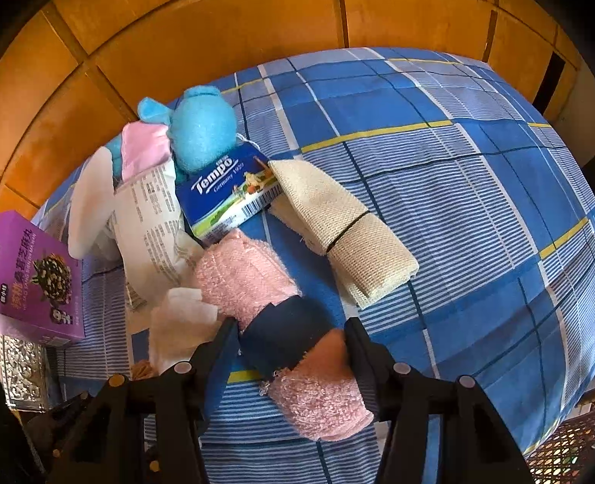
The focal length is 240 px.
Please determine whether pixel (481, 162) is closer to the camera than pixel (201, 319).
no
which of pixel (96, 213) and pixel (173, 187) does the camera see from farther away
pixel (173, 187)
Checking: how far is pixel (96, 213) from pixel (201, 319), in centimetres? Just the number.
10.7
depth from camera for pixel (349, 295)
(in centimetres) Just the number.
13.4
